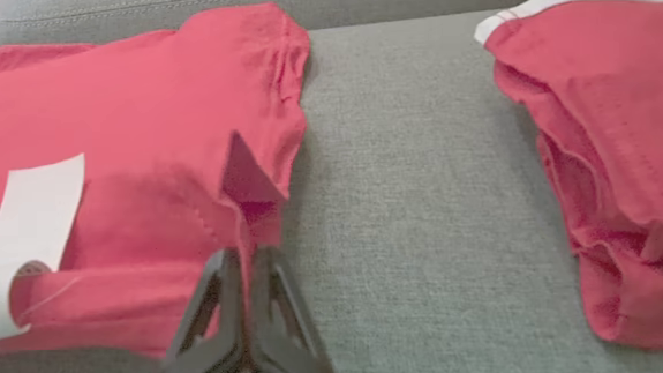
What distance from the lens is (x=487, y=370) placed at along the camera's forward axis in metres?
0.166

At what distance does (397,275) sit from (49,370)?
117 millimetres

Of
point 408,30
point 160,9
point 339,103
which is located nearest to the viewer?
point 339,103

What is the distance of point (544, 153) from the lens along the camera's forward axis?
203 millimetres

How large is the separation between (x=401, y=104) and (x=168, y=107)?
4.18 inches

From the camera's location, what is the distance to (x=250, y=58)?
278mm

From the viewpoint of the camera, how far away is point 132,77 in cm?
26.5

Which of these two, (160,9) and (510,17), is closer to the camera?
(510,17)

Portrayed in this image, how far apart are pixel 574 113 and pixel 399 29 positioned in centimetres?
18.8

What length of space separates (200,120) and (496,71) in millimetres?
123

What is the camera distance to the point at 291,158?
210 mm

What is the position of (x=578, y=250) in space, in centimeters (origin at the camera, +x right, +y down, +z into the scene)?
(7.7, 2.0, 19.2)

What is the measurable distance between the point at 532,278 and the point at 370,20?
1.227ft

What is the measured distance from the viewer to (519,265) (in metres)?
0.194

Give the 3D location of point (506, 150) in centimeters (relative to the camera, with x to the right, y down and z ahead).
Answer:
(6.8, -1.4, 23.9)

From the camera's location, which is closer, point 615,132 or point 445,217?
point 615,132

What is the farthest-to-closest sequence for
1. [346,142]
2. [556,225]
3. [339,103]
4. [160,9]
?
[160,9]
[339,103]
[346,142]
[556,225]

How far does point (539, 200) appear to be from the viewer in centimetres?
21.7

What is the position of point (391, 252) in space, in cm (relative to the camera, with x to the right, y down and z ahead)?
(2.0, 2.3, 19.9)

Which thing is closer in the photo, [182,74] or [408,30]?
[182,74]

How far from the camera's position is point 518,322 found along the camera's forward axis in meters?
0.177

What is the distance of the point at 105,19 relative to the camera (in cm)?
52.4

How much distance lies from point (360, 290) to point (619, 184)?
80mm
